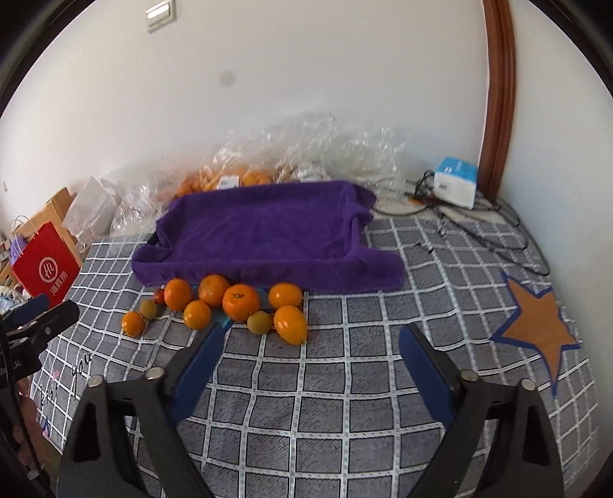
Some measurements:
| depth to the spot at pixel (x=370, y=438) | 14.7 cm |
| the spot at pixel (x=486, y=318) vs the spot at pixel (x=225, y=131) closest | The spot at pixel (x=486, y=318) |
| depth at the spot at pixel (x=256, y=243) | 33.7 cm |
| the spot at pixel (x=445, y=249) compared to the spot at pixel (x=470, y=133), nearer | The spot at pixel (x=445, y=249) |
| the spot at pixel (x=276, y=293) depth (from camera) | 24.6 cm |
